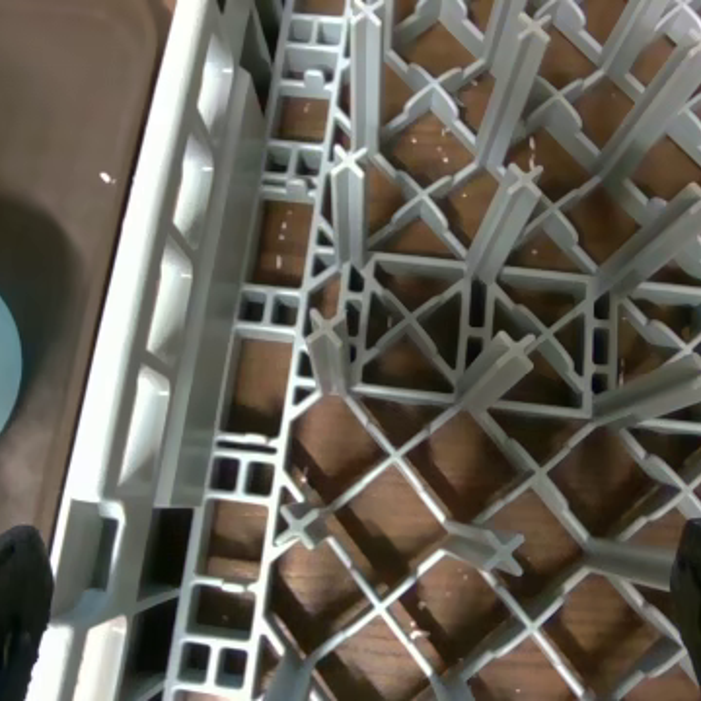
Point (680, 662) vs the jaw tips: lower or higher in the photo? Lower.
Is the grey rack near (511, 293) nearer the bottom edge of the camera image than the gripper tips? No.
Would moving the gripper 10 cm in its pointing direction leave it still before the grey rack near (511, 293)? Yes.
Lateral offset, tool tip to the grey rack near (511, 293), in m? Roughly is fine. Right 0.07 m.
